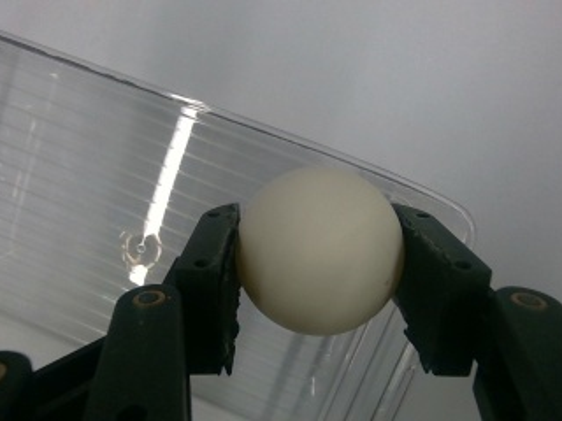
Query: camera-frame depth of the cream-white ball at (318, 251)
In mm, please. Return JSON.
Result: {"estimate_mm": 73}
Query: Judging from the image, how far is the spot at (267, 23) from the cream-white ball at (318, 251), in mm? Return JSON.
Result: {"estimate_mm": 152}
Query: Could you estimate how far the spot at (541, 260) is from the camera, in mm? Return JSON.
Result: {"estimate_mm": 189}
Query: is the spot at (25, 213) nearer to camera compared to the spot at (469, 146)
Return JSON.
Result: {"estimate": false}
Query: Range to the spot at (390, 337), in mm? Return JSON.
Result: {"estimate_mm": 202}
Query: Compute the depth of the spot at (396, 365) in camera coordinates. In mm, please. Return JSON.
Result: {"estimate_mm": 204}
